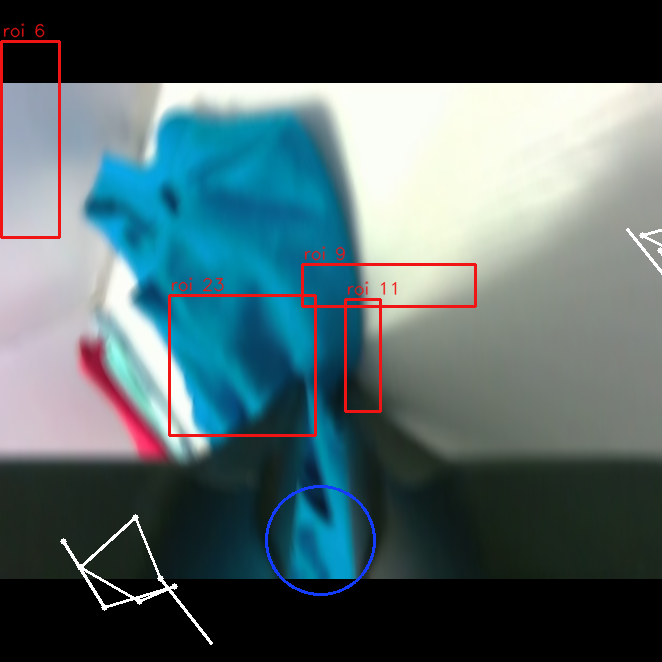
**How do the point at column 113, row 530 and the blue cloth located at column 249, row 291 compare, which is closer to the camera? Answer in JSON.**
{"result": "point at column 113, row 530"}

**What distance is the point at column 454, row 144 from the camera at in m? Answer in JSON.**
{"result_m": 0.074}

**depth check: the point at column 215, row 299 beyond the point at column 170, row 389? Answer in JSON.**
{"result": false}

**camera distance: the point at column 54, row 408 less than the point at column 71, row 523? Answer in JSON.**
{"result": false}

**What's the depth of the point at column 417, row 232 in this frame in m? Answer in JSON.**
{"result_m": 0.090}

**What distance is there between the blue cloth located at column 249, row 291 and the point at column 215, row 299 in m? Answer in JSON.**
{"result_m": 0.019}

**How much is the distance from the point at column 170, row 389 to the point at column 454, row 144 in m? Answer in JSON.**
{"result_m": 0.463}

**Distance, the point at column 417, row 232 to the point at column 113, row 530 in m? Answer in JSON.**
{"result_m": 0.078}

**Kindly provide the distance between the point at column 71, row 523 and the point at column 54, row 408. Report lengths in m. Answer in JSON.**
{"result_m": 0.879}

